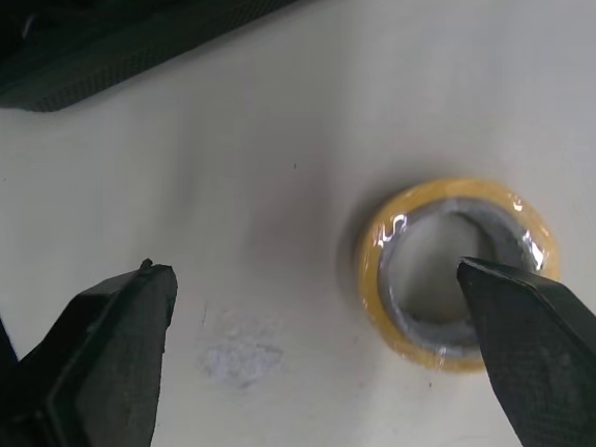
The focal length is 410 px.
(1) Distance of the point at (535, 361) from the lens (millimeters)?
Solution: about 70mm
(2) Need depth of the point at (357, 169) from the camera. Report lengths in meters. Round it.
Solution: about 0.10m
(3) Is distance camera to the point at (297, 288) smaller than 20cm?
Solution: yep
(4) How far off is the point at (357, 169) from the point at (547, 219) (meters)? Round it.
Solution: about 0.05m
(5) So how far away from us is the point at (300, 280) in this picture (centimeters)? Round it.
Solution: about 11cm
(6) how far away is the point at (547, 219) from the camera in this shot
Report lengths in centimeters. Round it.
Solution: about 10cm
